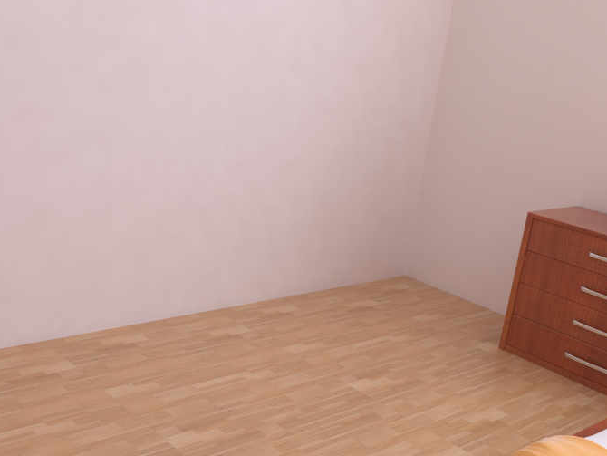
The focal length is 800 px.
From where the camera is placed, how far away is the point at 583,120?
11.9 feet

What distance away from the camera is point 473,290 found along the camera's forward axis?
412cm

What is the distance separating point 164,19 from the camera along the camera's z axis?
118 inches

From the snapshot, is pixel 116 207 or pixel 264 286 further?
pixel 264 286

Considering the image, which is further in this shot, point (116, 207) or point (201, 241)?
point (201, 241)

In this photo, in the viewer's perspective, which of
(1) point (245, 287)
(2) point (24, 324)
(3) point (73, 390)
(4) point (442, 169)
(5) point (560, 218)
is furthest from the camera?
(4) point (442, 169)

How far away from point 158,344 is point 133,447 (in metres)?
0.77

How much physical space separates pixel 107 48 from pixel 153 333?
1.12m

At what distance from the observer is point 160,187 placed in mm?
3176

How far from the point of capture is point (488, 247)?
4.04 m

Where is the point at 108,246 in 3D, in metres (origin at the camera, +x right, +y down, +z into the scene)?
(-0.75, 0.07, 3.08)

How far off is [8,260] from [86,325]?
44 cm

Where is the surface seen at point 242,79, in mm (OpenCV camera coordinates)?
(-251, -607, 3310)

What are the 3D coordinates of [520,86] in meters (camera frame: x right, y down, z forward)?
(1.02, -0.66, 3.85)

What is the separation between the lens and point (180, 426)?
2.51 meters

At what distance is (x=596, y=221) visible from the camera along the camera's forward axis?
11.1 ft

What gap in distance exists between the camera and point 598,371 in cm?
322

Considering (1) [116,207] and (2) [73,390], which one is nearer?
(2) [73,390]

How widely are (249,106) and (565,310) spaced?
5.09 feet

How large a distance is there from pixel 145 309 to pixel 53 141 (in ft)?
2.70

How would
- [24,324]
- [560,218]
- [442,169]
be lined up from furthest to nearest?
[442,169], [560,218], [24,324]

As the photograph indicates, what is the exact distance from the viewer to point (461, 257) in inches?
164

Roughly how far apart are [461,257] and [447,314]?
39 cm
